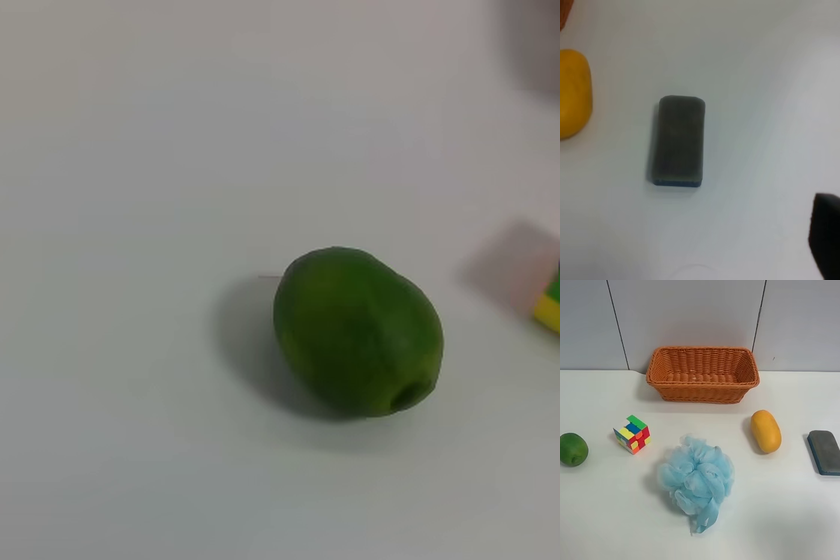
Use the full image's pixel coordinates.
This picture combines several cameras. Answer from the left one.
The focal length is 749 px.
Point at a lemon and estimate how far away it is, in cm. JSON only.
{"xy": [358, 332], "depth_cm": 28.1}
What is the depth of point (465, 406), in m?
0.319
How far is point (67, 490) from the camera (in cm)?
30.6
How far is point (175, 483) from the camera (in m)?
0.306
